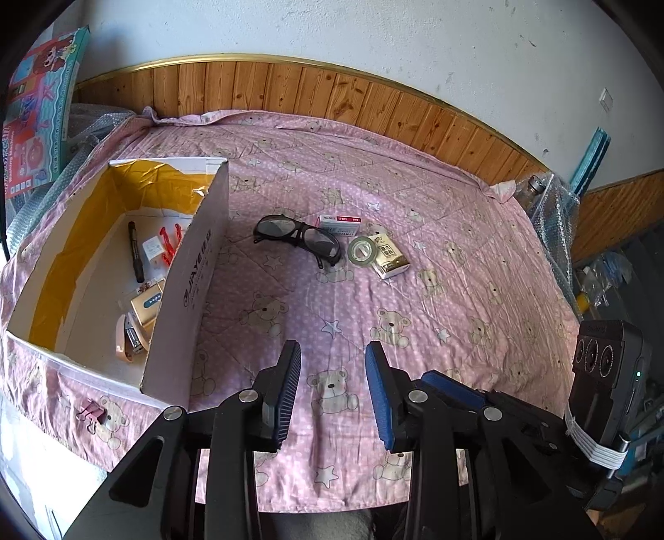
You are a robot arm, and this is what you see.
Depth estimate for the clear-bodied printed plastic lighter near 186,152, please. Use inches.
clear-bodied printed plastic lighter not found
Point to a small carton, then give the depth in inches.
344,224, 16.1 inches
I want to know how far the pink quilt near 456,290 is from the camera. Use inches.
17.0
